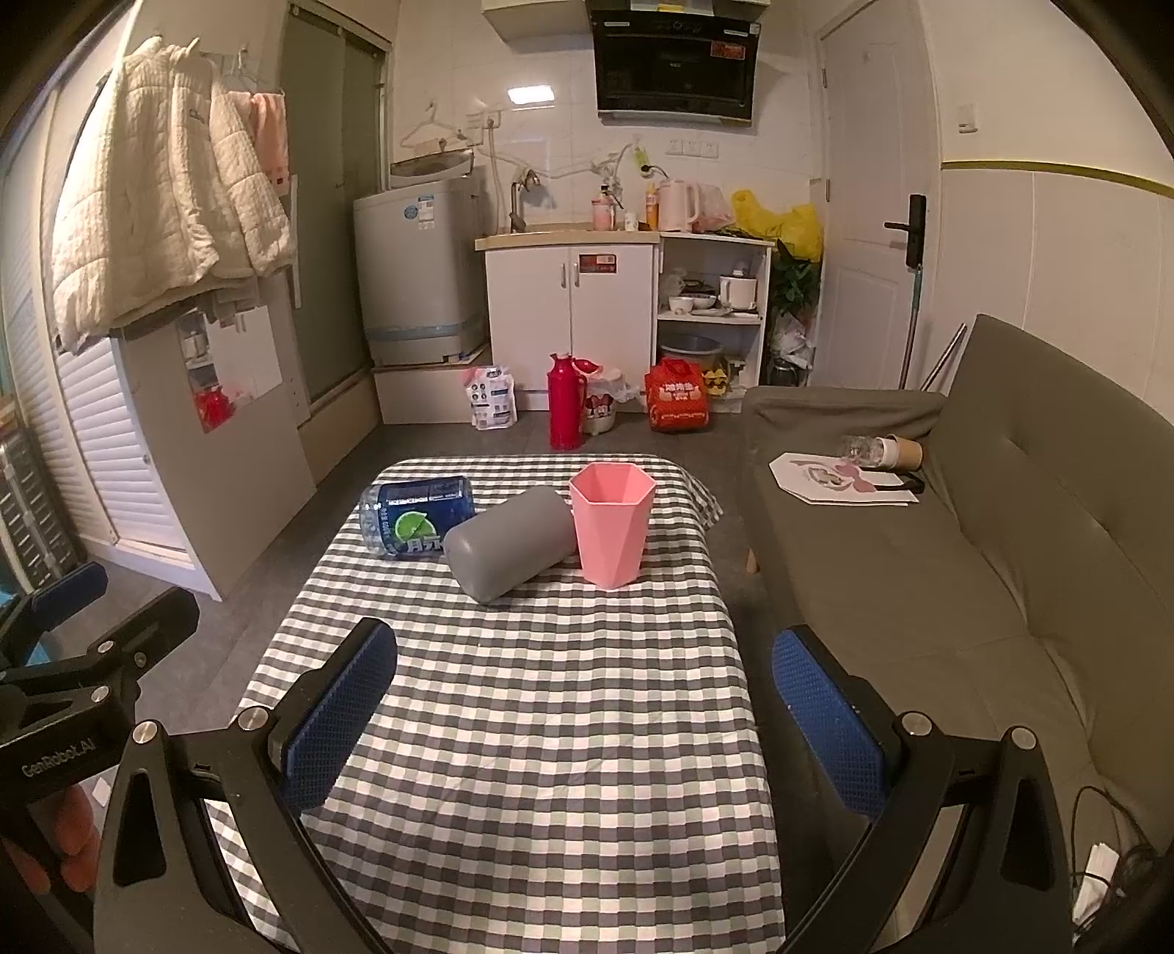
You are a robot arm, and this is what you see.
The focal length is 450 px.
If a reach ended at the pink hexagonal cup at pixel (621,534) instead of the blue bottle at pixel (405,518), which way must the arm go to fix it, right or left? left
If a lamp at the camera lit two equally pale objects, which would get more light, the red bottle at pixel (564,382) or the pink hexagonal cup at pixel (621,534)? the pink hexagonal cup
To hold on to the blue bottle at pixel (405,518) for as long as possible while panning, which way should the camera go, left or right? left
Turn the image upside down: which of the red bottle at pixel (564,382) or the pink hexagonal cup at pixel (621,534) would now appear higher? the pink hexagonal cup
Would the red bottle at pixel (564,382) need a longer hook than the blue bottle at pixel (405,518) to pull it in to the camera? yes
